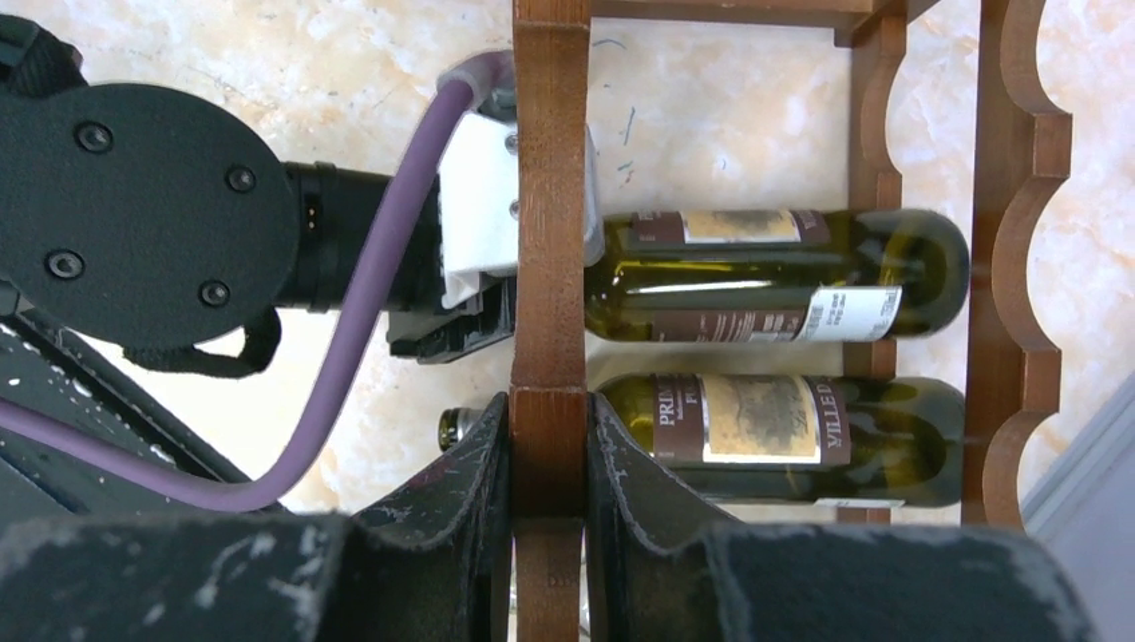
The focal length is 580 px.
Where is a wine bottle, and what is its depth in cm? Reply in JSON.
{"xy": [766, 274], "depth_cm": 29.4}
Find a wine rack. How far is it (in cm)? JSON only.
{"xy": [1023, 161], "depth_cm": 23.7}
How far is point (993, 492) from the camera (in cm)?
25.4
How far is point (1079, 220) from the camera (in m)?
0.393
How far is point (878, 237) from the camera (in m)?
0.295
